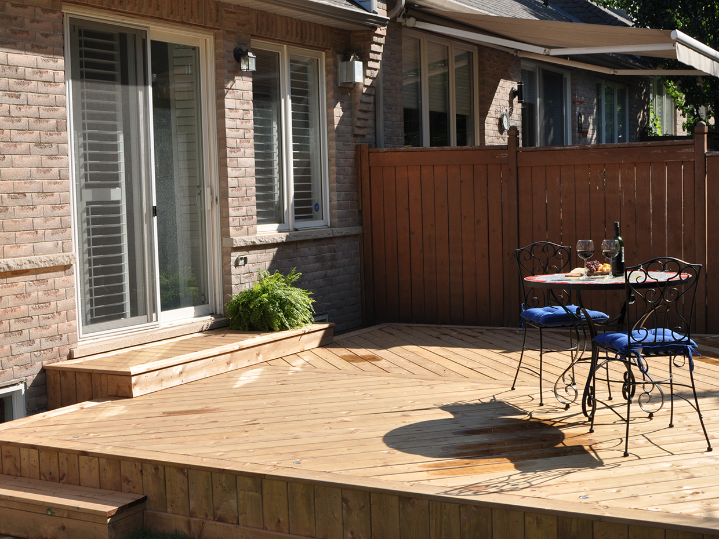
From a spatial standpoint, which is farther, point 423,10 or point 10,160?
point 423,10

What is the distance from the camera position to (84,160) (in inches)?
238

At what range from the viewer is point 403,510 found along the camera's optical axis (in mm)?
3625

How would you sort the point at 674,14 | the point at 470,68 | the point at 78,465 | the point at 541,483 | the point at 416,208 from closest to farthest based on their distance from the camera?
1. the point at 541,483
2. the point at 78,465
3. the point at 416,208
4. the point at 470,68
5. the point at 674,14

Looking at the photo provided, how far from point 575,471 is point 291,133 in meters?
5.06

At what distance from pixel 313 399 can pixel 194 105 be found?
304cm

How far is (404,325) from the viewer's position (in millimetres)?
8484

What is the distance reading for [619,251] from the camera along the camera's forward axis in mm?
5039

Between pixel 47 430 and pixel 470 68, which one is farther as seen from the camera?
pixel 470 68

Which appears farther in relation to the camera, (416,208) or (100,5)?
(416,208)

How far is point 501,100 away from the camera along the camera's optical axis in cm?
1104

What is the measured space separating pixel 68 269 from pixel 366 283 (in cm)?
378

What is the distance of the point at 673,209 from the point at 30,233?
5.50 meters

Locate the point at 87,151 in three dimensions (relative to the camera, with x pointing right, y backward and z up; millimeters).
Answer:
(-2037, -6055, 883)

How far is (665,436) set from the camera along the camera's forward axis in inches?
174

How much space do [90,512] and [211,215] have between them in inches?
139

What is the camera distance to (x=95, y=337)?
20.1 ft

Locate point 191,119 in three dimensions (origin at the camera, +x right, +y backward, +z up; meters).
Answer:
(-1.46, -7.00, 1.30)

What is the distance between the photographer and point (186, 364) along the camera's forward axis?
19.5ft

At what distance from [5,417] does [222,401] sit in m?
1.49

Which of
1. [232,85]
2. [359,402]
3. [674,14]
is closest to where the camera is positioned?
[359,402]

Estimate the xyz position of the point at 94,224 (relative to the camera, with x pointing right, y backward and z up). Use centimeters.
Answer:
(-200, -612, 34)

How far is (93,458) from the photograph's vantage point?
4334 mm
